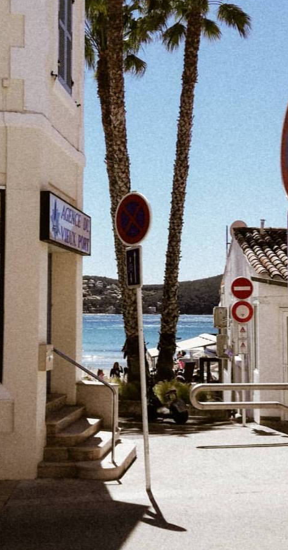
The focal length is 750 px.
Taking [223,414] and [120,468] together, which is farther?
[223,414]

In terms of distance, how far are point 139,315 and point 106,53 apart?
605 inches

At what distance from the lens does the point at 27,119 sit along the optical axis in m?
8.81

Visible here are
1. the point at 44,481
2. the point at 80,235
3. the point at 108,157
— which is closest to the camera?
the point at 44,481

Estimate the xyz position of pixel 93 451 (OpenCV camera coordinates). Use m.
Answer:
(-0.60, 2.09, 8.91)

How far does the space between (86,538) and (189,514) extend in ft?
4.18

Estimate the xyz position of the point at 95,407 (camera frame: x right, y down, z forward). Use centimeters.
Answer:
(-70, 190, 1076)

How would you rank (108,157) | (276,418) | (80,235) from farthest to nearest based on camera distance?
(108,157) > (276,418) > (80,235)

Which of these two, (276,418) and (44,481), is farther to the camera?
(276,418)

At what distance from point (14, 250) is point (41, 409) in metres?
1.90

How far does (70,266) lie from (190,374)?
16.1 metres

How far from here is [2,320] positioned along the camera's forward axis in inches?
343

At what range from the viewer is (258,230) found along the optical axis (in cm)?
1830

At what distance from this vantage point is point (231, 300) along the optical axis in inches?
802

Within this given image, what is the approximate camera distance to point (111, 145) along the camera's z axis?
20793 mm

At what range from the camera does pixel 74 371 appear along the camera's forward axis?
10.9 m

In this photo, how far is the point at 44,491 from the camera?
7988mm

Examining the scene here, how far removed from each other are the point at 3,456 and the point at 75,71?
5.71m

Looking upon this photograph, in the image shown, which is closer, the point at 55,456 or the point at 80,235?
the point at 55,456

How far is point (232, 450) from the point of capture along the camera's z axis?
11.3 meters

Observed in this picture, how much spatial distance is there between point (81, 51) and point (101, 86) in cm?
1138

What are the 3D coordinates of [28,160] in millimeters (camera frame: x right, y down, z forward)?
(-1373, -1363, 8823)

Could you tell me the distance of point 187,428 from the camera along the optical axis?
1484cm
